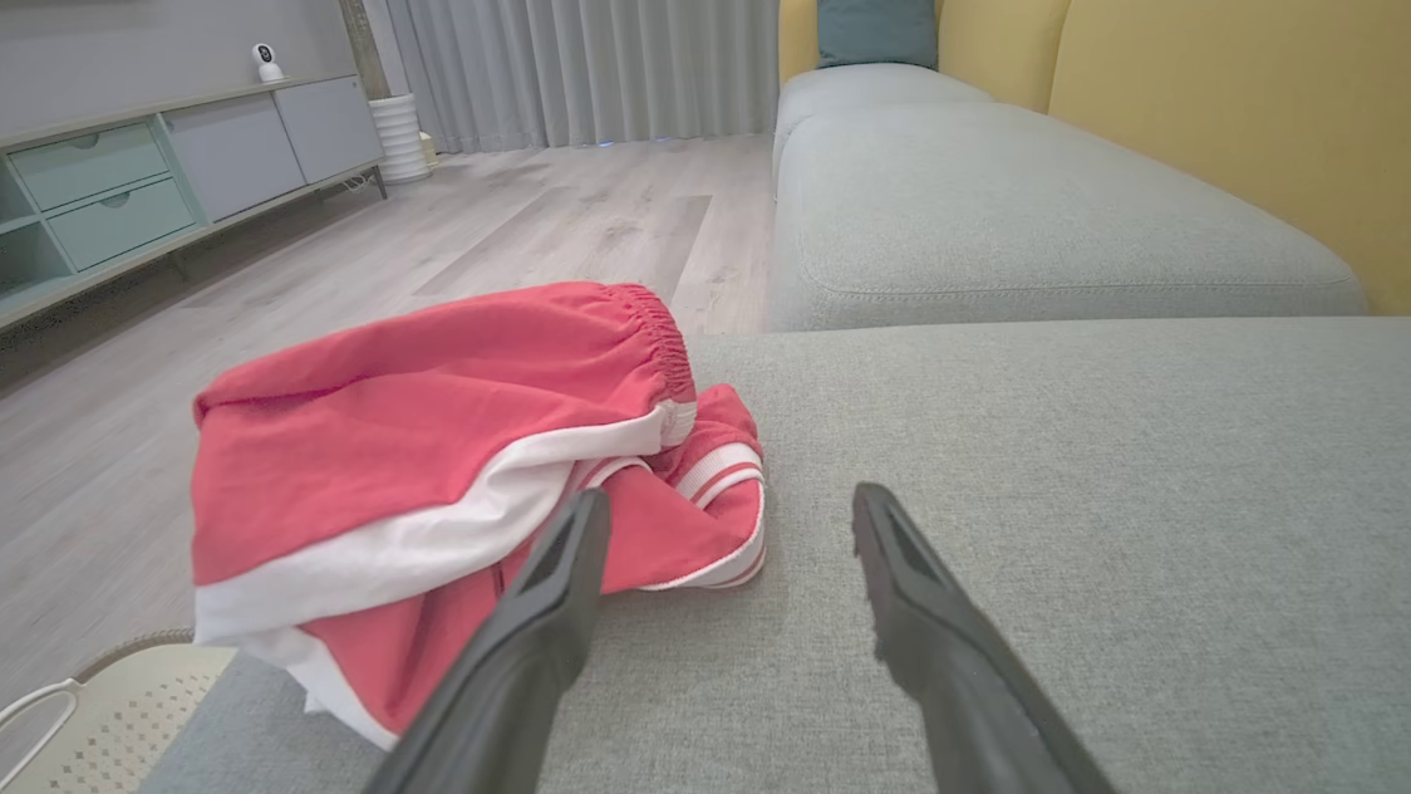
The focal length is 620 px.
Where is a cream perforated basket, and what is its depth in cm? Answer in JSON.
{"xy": [72, 780], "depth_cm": 48.0}
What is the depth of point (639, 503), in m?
0.208
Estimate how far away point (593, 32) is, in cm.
315.8
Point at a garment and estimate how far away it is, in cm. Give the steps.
Pixel: (402, 441)
Edges: (195, 611), (692, 381)
Size in the image = sqrt((692 - 195)**2 + (611 - 381)**2) = 548 px
Actual size ~ 16.9 cm
Depth = focal length * actual size / size in the image = 620 * 16.9 / 548 = 19.1 cm
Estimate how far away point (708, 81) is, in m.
3.264
